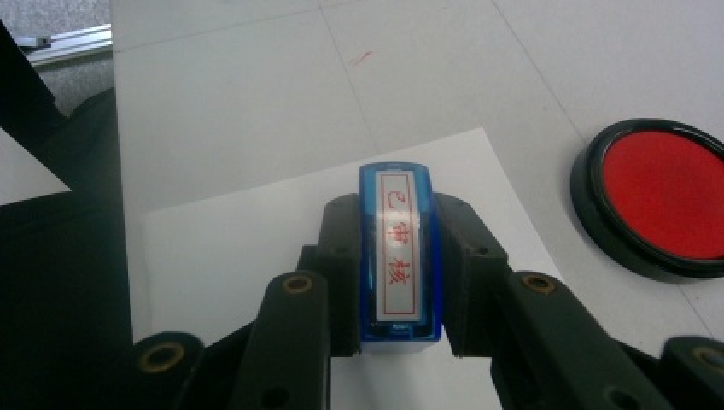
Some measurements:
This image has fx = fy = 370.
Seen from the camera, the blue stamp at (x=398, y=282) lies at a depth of 7.5 cm.
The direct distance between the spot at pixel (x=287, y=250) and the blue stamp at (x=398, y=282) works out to 7.8 cm.
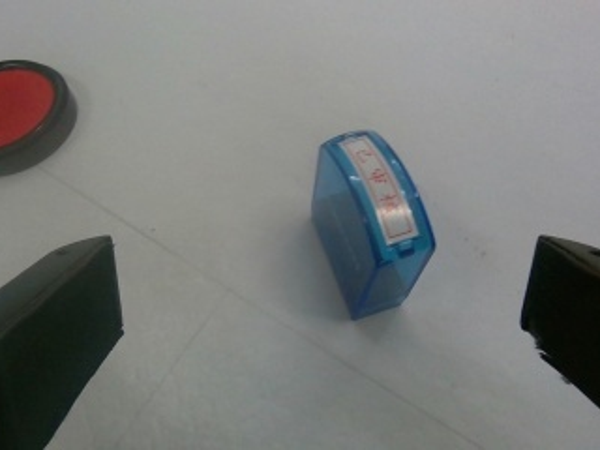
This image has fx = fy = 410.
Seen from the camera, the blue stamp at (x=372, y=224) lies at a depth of 11.7 cm.
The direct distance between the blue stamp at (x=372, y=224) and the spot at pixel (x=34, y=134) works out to 16.9 cm.
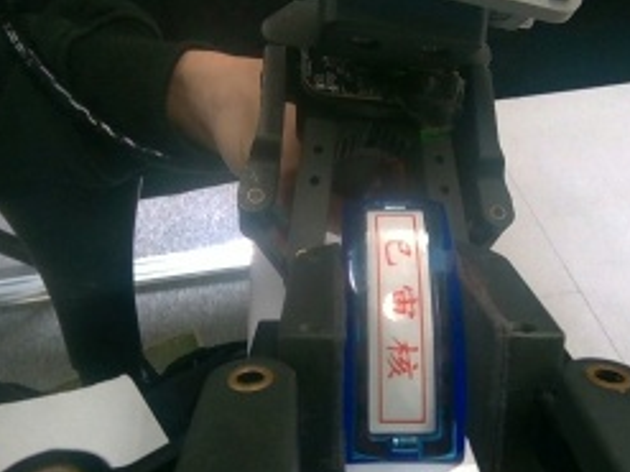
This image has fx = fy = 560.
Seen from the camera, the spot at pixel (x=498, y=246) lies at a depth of 35.9 cm.
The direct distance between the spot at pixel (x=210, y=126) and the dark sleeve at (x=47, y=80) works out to 9.0 cm.
